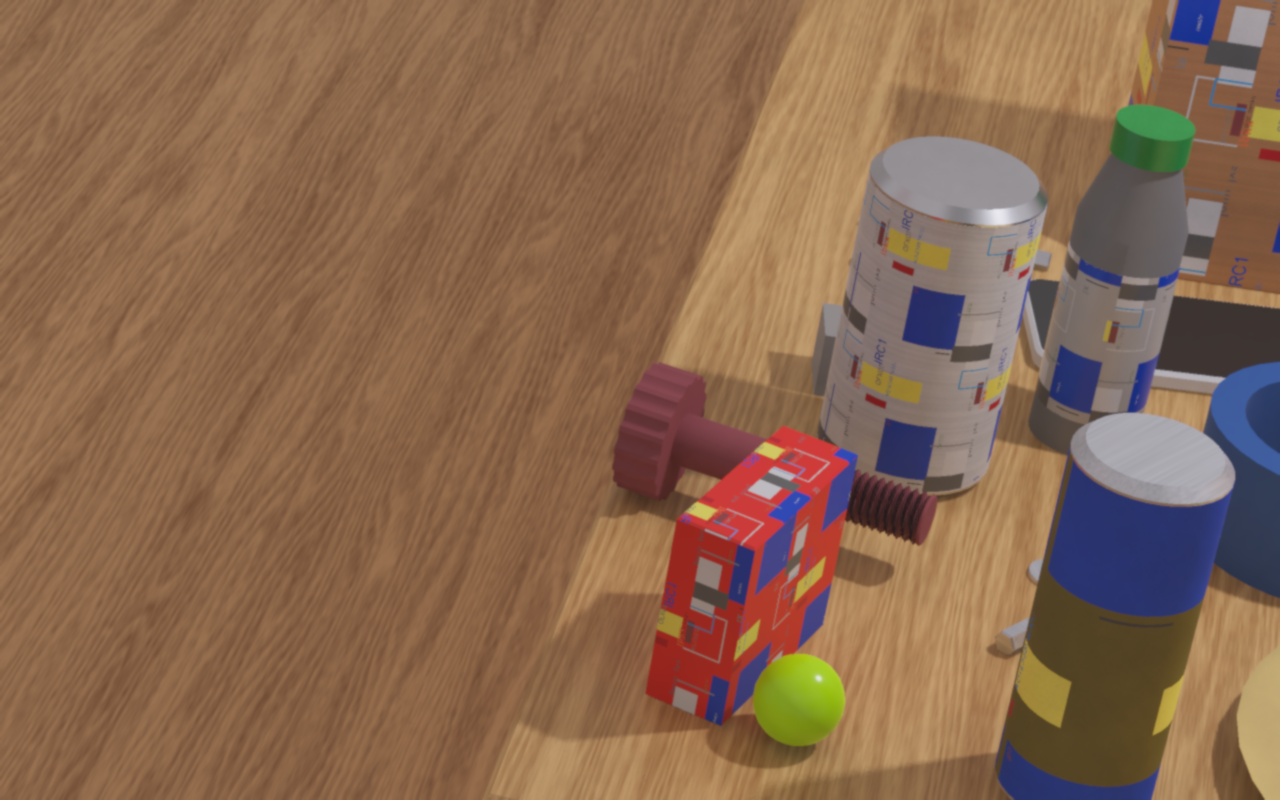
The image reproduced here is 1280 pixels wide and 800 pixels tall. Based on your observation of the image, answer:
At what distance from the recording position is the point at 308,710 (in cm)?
241.2

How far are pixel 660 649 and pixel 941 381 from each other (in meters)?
0.184

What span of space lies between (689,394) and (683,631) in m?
0.140

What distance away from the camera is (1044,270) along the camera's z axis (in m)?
1.645

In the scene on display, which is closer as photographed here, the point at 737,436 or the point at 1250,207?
the point at 737,436

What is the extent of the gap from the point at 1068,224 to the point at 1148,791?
446mm

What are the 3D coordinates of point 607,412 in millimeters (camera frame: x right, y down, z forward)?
(-23, 9, 2788)

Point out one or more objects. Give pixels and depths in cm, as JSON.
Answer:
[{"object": "can", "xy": [932, 311], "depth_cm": 142.1}, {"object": "bottle", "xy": [1116, 279], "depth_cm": 147.2}]

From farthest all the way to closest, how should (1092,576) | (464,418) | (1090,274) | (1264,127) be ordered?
(464,418) → (1264,127) → (1090,274) → (1092,576)

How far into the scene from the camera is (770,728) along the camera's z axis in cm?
129.8

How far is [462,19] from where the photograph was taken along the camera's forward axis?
3.337m

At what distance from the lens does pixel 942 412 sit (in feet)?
4.732

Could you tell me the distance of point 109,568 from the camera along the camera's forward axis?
2.517 m

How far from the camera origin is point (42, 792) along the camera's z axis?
229.8cm

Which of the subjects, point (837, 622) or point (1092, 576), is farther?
point (837, 622)

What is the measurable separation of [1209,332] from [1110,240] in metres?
0.149

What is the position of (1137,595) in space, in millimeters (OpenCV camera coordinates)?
(157, 62, 1241)

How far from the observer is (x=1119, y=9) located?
1.904 metres
